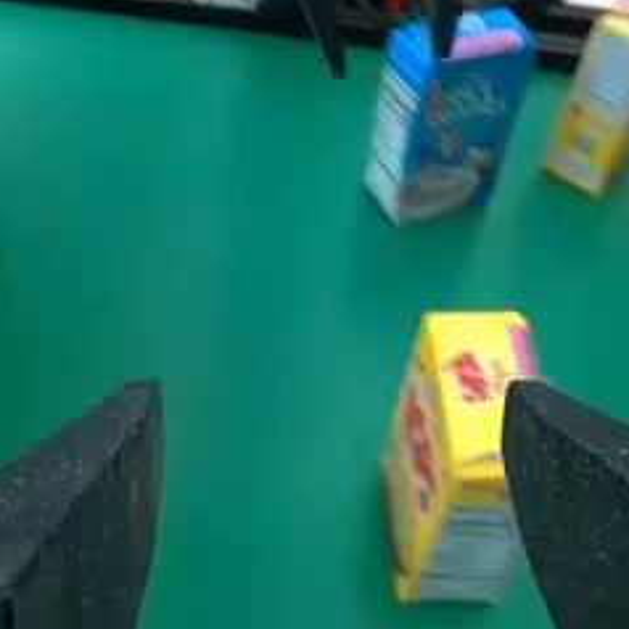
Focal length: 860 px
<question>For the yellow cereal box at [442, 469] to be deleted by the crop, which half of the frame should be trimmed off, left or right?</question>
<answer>Right</answer>
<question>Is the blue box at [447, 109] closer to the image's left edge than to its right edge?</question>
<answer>No</answer>
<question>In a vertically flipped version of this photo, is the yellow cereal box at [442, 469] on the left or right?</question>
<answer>Right</answer>
